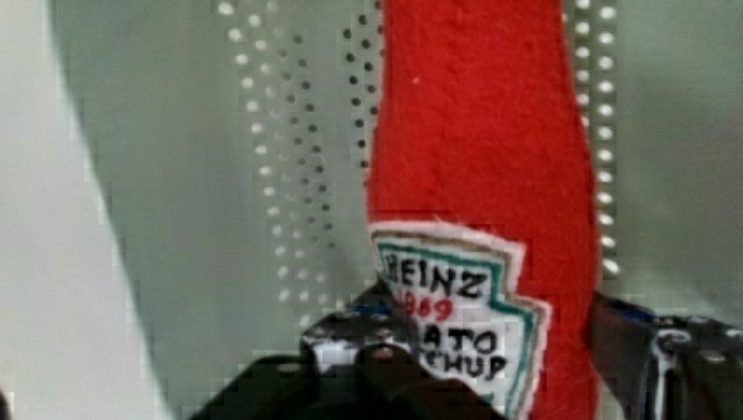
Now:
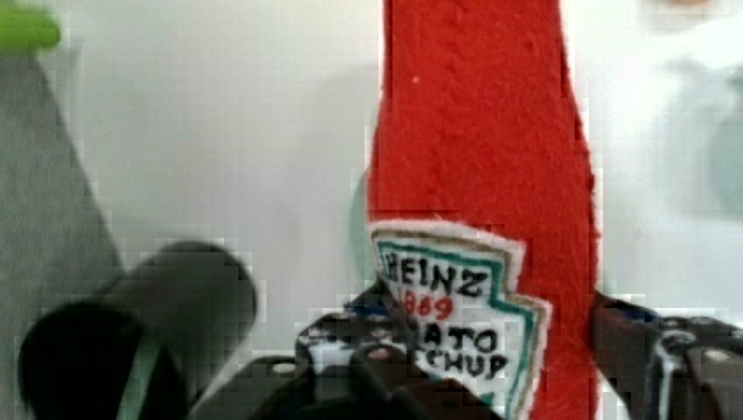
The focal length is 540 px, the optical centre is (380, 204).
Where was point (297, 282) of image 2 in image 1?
out of view
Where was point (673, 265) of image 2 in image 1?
out of view
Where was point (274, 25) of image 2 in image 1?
out of view
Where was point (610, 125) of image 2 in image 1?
out of view
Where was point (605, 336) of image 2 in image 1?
on the gripper
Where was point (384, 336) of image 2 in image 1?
on the gripper
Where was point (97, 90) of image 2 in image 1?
out of view
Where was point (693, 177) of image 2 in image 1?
out of view
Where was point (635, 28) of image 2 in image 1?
out of view
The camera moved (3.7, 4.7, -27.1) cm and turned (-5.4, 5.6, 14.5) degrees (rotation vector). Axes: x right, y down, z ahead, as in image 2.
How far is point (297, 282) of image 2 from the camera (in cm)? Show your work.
In image 1: out of view, so can't triangulate
Depth: about 42.6 cm
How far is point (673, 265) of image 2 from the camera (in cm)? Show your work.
In image 1: out of view, so can't triangulate
Depth: about 40.4 cm
